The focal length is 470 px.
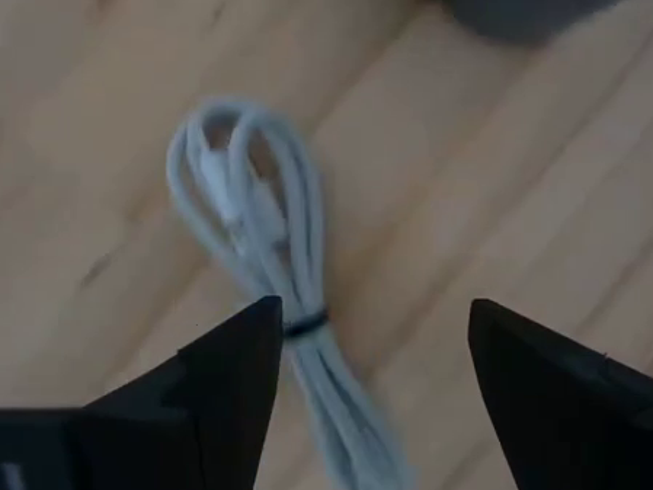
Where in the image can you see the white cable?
(261, 215)

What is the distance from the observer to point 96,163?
0.128 metres

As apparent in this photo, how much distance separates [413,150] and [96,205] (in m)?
0.088

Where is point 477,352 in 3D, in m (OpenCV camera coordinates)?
(0.033, 0.024, 0.102)

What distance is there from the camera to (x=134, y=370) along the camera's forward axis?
5.15 inches

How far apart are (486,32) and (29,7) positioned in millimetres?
123

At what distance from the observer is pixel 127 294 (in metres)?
0.130

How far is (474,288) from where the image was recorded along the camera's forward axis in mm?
131

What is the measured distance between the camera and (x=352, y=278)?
13.1 cm

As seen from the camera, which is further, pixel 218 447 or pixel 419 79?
pixel 419 79

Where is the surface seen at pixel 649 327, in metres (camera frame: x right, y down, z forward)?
(0.094, 0.024, 0.133)

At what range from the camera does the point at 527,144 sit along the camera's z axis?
5.13 inches

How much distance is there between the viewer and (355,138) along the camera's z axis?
12.9cm

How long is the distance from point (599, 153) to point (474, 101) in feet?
0.128

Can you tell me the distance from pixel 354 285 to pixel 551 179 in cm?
6.3

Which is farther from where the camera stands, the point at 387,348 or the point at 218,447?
the point at 387,348

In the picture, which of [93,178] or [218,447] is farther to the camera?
[93,178]

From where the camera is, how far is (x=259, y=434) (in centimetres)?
8.7
